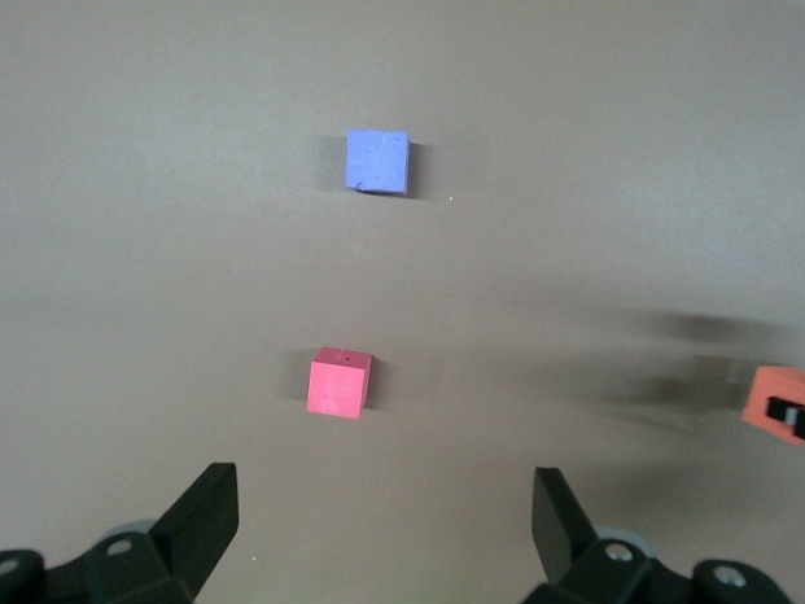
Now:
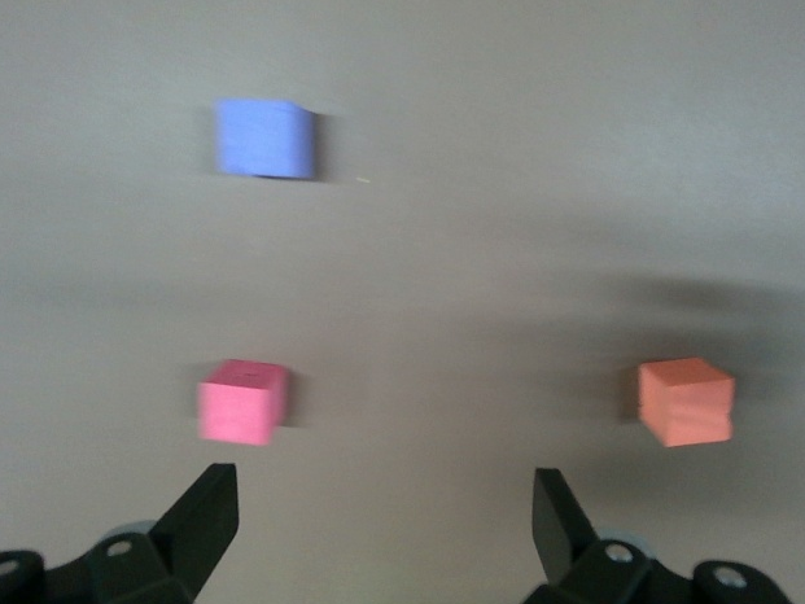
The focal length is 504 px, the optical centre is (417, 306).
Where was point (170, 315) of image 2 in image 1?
[278, 307]
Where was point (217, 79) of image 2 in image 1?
[337, 115]
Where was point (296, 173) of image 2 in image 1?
[403, 189]
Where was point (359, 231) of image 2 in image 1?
[445, 240]
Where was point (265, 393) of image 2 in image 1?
[361, 372]
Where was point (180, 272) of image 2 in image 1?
[291, 271]
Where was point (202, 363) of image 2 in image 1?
[302, 350]
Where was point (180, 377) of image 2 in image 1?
[281, 362]
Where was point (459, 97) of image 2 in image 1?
[532, 135]
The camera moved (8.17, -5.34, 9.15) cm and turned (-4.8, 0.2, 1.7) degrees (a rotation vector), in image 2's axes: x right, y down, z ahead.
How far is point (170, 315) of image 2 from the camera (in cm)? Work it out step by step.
Same point in image 1: (278, 307)
Lens distortion: small
Corrected for the turn = (278, 307) rotated by (4.8, -0.2, -1.7) degrees = (275, 269)
Parallax in x = 275 - 170 = 105 px
Pixels from centre = 275 - 417 = -142 px
Depth = (focal length · move right - pixels from centre · move ahead) / parallax = (504 · 8.17 - (-142) · 9.15) / 105 = (4117.68 - (-1299.3)) / 105 = 5416.98 / 105 = 51.6 cm
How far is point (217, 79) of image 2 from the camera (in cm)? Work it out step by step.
Same point in image 1: (337, 115)
Lens distortion: small
Corrected for the turn = (337, 115) rotated by (4.8, -0.2, -1.7) degrees = (326, 68)
Parallax in x = 326 - 217 = 109 px
Pixels from centre = 326 - 417 = -91 px
Depth = (focal length · move right - pixels from centre · move ahead) / parallax = (504 · 8.17 - (-91) · 9.15) / 109 = (4117.68 - (-832.65)) / 109 = 4950.33 / 109 = 45.4 cm
